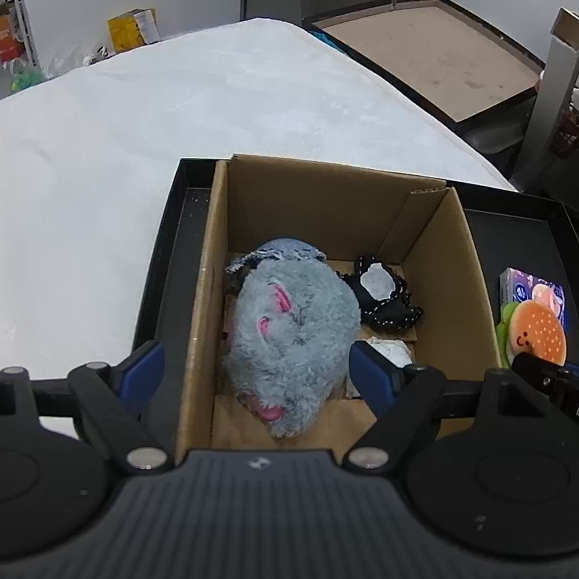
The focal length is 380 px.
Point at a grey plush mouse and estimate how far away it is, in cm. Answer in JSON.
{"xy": [293, 330], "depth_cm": 19.3}
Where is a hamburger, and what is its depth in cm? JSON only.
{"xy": [535, 333], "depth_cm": 18.6}
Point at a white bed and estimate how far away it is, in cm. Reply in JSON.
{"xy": [34, 203], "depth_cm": 33.3}
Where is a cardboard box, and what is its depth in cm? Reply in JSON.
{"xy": [461, 269], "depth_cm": 20.1}
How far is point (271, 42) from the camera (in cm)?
52.9
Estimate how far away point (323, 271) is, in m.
0.217
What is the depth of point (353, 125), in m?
0.411
